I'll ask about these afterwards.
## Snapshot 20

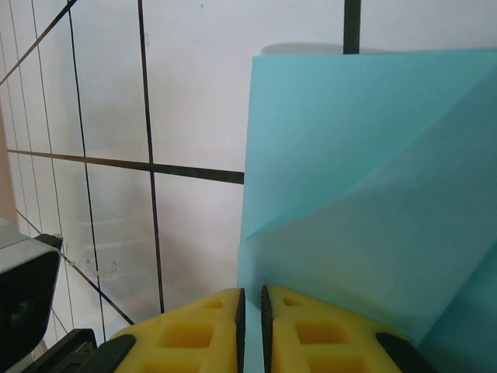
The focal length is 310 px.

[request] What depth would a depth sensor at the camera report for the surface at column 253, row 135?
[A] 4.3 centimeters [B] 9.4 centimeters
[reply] [B]
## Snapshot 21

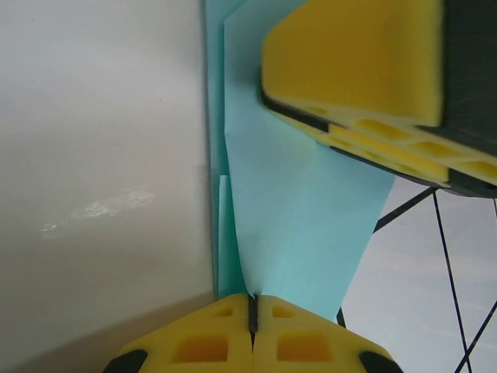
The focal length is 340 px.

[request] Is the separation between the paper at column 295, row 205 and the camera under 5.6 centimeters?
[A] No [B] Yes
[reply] [A]
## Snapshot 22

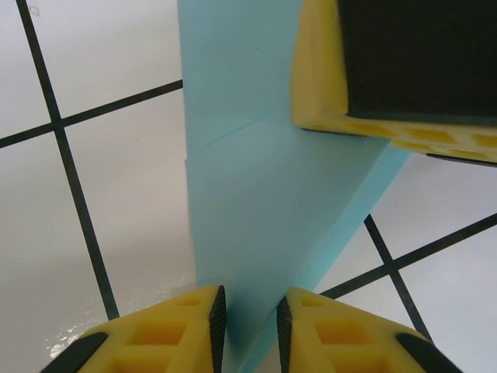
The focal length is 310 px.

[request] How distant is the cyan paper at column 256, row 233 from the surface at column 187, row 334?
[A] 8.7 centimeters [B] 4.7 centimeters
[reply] [B]
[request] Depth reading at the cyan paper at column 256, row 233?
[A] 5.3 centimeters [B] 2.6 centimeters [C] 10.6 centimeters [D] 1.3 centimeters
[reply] [C]
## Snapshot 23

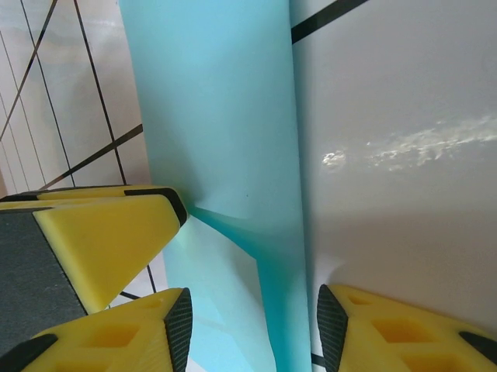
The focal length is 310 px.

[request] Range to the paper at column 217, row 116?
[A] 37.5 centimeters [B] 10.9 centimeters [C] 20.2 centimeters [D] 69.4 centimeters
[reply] [B]
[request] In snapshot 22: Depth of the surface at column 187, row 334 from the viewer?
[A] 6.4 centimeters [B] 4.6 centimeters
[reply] [A]
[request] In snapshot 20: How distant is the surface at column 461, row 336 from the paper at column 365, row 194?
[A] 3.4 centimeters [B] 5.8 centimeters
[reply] [A]
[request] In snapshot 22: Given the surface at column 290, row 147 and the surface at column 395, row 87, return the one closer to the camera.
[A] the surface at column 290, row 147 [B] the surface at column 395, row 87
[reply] [B]
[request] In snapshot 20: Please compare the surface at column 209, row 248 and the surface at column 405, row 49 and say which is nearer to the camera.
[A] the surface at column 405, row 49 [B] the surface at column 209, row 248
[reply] [A]
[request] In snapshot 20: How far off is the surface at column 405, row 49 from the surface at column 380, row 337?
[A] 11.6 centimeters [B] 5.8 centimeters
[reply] [B]
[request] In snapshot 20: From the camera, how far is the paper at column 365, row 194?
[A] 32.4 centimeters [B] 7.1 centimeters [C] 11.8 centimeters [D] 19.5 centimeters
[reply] [B]
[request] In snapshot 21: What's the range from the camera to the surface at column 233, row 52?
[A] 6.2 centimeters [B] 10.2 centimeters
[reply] [B]
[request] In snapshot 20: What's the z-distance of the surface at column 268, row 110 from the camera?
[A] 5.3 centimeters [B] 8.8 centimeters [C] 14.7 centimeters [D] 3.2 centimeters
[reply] [B]
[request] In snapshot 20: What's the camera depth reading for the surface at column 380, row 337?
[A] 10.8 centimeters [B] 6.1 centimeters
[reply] [B]
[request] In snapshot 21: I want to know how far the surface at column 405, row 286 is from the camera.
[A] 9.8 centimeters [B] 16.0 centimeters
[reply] [B]
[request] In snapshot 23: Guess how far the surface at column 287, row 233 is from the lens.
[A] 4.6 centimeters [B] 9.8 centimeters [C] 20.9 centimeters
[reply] [B]
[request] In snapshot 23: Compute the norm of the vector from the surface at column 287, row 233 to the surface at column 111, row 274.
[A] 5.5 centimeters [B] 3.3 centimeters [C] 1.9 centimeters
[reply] [A]
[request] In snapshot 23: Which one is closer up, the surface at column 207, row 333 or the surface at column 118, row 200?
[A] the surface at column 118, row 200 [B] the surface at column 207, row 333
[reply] [A]
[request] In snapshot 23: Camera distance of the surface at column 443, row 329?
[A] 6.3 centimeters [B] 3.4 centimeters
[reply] [A]
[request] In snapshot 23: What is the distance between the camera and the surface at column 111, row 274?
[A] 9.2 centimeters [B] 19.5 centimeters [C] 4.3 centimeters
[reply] [A]
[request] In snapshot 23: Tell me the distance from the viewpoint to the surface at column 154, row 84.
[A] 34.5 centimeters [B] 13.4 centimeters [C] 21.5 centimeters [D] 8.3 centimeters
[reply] [B]
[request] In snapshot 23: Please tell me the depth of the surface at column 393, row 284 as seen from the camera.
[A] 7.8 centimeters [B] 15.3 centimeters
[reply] [A]
